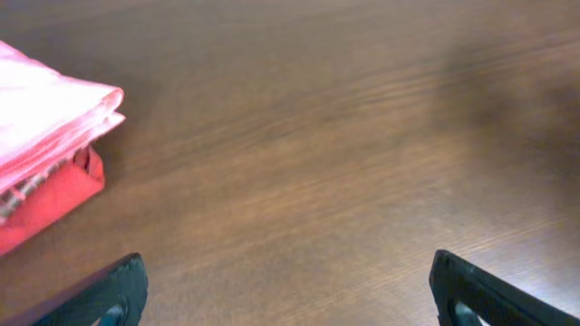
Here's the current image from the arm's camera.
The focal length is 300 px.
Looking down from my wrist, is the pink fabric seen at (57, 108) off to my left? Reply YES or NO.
YES
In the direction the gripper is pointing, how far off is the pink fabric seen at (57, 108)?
Still 17.1 cm.
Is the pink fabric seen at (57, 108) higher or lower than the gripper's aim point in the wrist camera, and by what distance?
0.6 cm up relative to the gripper axis.
